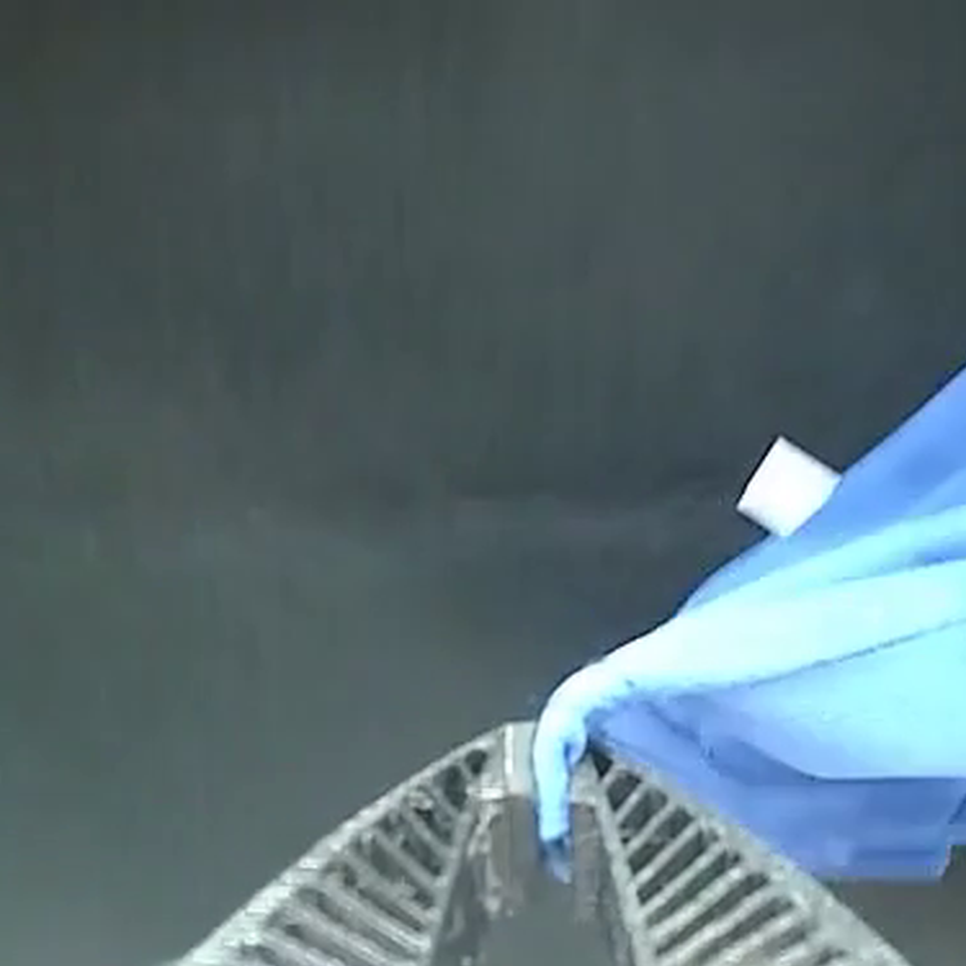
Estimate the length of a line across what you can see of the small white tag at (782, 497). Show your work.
Physical span ≈ 2.1 cm
Endpoints: (763, 526), (810, 455)
Span in the image = √((810 − 763)² + (526 − 455)²) = 85 px
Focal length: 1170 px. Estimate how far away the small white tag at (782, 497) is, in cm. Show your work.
Depth = focal length × physical span ÷ span in the image = 1170 × 2.1 ÷ 85 = 28.9 cm
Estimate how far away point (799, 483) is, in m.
0.292
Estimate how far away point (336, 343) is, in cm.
31.9
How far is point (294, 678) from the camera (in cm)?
31.5
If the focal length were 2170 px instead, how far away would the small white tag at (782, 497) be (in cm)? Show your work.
Depth = focal length × physical span ÷ span in the image = 2170 × 2.1 ÷ 85 = 53.6 cm
